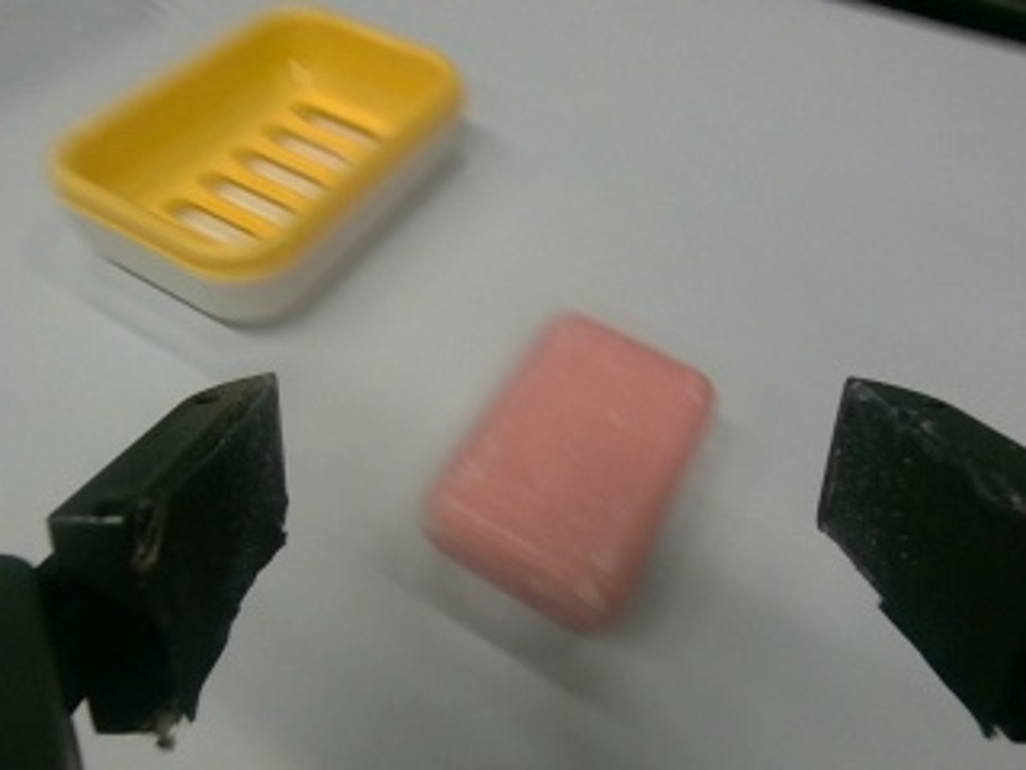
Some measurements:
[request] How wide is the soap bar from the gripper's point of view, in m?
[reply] around 0.049 m
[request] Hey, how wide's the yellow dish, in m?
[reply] around 0.138 m
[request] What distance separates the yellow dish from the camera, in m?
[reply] around 0.260 m
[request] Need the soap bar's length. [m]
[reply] around 0.074 m
